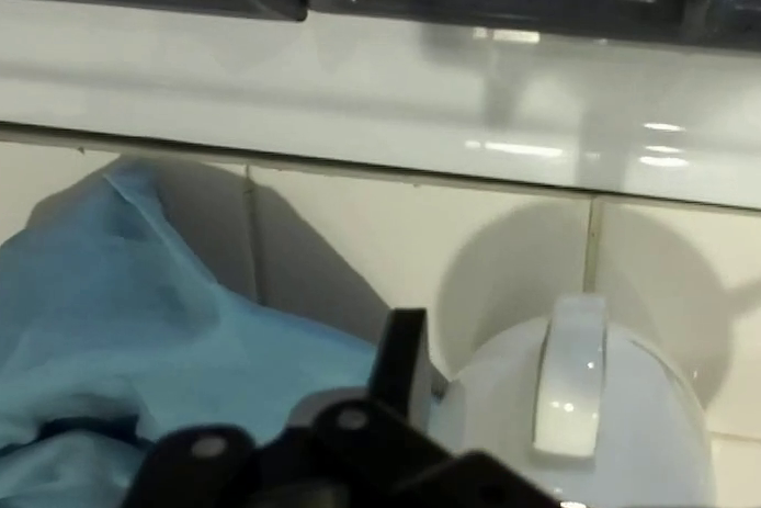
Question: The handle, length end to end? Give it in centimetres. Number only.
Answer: 3.4

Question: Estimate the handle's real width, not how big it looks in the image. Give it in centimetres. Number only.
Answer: 1.3

